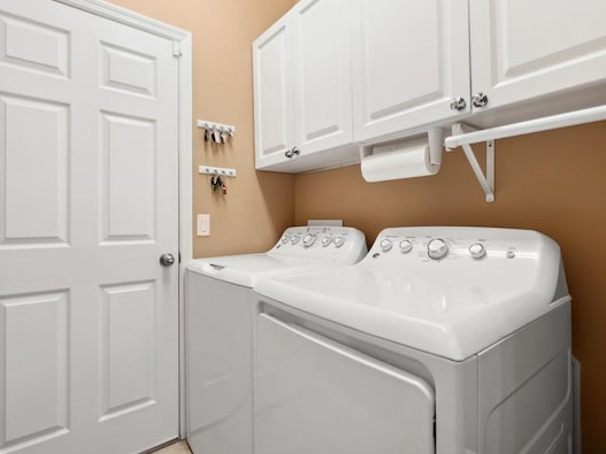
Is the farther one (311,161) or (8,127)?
(311,161)

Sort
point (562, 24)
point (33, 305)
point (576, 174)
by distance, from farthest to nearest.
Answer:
point (33, 305), point (576, 174), point (562, 24)

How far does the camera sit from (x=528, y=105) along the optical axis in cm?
100

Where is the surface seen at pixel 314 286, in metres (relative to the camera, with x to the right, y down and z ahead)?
(0.03, 0.17, 0.95)

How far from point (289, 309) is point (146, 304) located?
1047mm

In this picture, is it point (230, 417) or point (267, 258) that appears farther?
point (267, 258)

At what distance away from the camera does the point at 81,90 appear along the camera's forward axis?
146 centimetres

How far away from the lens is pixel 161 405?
1678mm

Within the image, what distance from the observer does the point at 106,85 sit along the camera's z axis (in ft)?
5.04

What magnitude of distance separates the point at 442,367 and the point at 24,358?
1619 mm

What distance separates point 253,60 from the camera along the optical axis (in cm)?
202

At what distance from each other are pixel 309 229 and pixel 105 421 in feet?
4.56

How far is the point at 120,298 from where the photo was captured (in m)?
1.56

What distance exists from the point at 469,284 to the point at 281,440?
0.75 metres

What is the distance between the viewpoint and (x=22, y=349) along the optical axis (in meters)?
1.33

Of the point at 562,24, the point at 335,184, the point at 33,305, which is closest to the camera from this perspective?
the point at 562,24

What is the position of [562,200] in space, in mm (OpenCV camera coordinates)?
(896, -91, 1166)

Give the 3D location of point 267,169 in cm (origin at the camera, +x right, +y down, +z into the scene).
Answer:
(-23, -36, 208)

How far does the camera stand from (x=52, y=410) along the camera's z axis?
139cm

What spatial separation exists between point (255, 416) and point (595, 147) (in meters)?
1.43

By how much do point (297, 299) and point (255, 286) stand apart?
256mm

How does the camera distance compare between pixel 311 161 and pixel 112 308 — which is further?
pixel 311 161

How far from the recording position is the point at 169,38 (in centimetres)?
172
